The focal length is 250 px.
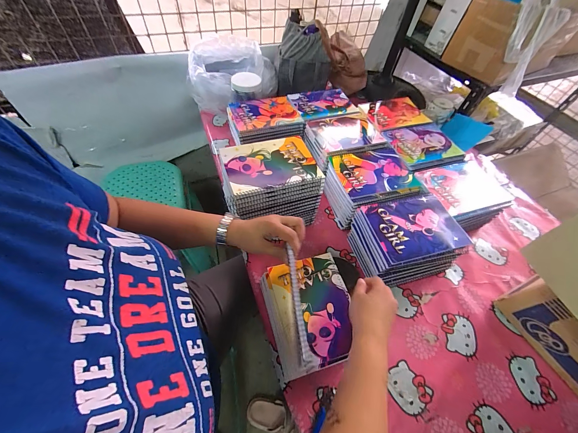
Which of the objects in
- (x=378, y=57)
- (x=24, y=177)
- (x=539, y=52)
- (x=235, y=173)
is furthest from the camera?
(x=378, y=57)

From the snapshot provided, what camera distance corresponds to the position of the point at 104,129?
903 millimetres

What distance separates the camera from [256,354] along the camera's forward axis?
1.10 meters

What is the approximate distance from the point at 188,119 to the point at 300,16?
0.57 meters

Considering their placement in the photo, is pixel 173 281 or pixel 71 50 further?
pixel 71 50

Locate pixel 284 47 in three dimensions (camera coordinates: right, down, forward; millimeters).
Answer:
(-18, -622, 917)

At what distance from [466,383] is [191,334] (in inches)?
20.60

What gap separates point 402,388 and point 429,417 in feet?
0.18

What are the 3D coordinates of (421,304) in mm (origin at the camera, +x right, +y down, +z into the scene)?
(299, 199, 564)

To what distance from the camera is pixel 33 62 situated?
2.447 ft

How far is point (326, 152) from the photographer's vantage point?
2.237 feet

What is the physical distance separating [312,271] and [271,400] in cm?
76.5

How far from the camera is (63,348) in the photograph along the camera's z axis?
0.583ft

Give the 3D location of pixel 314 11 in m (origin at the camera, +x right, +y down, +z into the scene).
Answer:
(0.099, -0.809, 0.981)

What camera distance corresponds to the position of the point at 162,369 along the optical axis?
23.4 centimetres

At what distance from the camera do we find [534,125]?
1236 millimetres

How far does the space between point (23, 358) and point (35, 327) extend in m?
0.02

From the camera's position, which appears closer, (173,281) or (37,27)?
(173,281)

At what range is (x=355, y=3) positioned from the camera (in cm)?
101.1

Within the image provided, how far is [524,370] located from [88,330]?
2.390 feet

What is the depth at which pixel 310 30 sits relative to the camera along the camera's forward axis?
2.805ft

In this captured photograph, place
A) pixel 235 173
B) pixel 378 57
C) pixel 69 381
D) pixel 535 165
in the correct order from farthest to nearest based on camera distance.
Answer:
pixel 535 165
pixel 378 57
pixel 235 173
pixel 69 381

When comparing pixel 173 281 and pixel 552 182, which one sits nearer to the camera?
pixel 173 281
